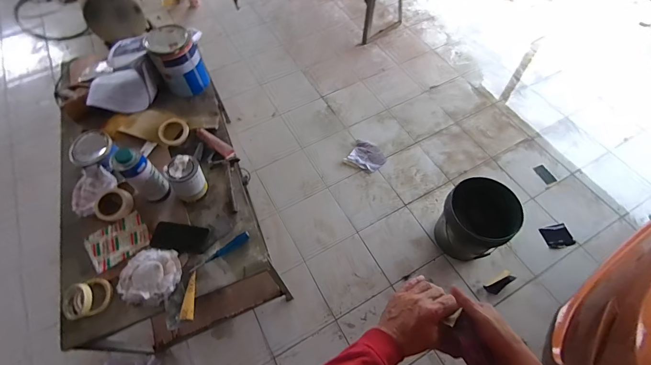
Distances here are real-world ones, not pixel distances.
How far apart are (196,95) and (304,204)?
0.746 m

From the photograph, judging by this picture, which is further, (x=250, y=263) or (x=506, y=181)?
(x=506, y=181)

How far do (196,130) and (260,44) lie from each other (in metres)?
1.413

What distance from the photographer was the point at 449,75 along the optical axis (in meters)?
2.120

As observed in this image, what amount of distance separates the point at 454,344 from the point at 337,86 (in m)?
1.911

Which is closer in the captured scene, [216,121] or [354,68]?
[216,121]

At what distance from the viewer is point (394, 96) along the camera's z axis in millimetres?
2202

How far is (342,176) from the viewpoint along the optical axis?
179.6 centimetres

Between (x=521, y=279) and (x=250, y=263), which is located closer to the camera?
(x=250, y=263)

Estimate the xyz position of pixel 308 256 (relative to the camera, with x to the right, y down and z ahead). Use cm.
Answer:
(-8.0, 36.1, 158.5)

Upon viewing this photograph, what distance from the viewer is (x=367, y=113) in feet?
6.672

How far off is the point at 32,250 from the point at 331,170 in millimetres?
1581

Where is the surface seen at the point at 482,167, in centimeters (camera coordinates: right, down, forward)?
(89.7, -8.6, 187.2)

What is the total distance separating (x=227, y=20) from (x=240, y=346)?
2.136 metres

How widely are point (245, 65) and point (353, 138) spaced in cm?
98.1

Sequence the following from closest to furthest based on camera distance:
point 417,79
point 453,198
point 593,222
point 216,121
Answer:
point 216,121 → point 453,198 → point 593,222 → point 417,79

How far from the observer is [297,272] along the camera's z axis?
5.052 ft

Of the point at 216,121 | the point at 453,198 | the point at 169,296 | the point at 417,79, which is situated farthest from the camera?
the point at 417,79

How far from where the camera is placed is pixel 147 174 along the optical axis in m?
0.965

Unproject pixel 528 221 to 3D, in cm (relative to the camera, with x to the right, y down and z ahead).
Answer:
(104.7, 20.1, 168.9)

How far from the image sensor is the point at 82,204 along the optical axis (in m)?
1.063

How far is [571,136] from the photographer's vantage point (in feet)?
6.243

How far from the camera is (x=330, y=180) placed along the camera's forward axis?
1785mm
